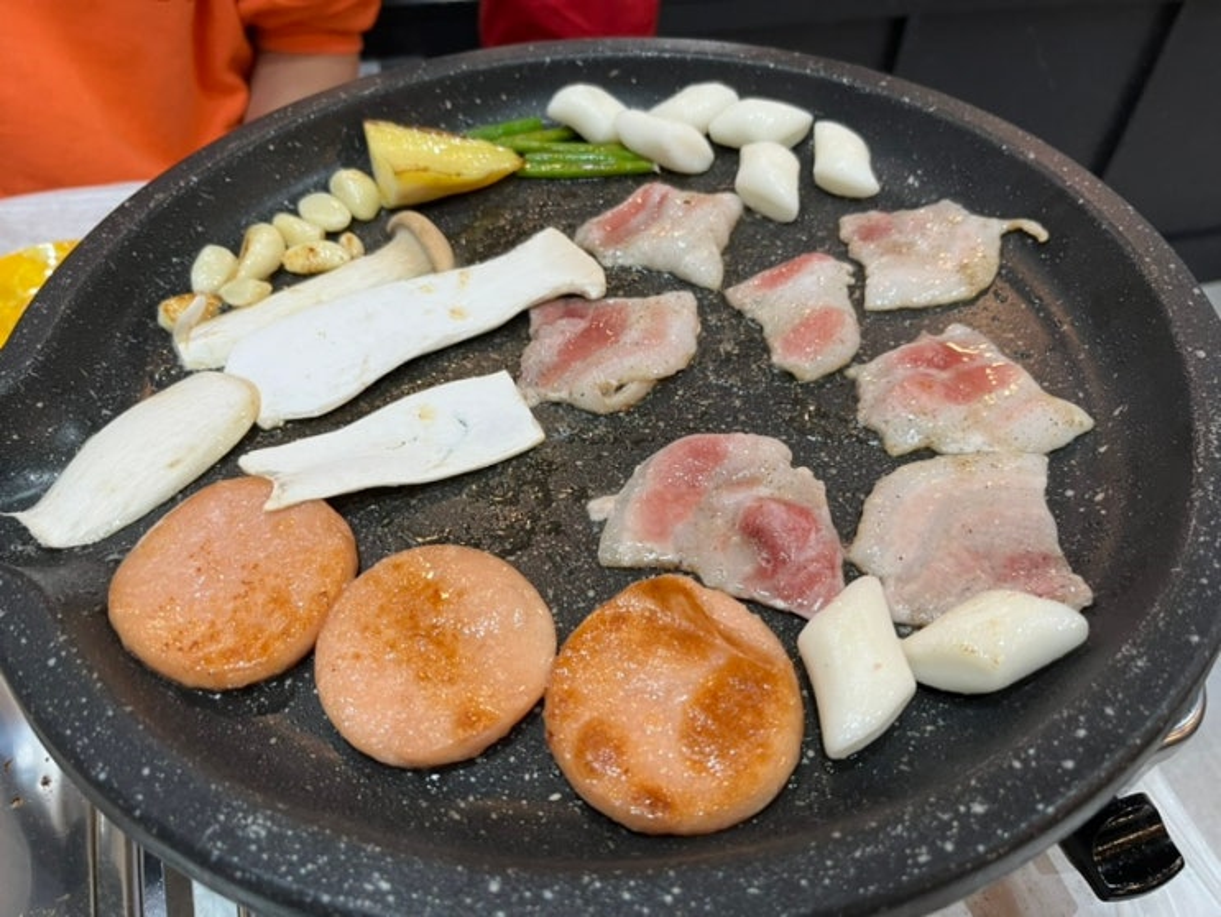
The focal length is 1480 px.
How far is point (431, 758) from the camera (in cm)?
45.0
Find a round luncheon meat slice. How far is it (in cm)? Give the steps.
Location: (676, 709)
Opposite edges: (577, 630), (778, 791)
Size in pixels = √((778 - 577)² + (791 - 630)²) = 258 px
Real size ≈ 7.9 cm
Distance = focal length · real size / size in pixels = 1480 · 7.9 / 258 = 45.3 cm
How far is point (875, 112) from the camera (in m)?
0.647
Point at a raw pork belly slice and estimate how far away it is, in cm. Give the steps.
Location: (728, 520)
Opposite edges: (590, 503), (840, 549)
Size in pixels = √((840 - 590)² + (549 - 503)²) = 254 px
Real size ≈ 8.7 cm
Distance = focal length · real size / size in pixels = 1480 · 8.7 / 254 = 50.7 cm
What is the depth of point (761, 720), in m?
0.447
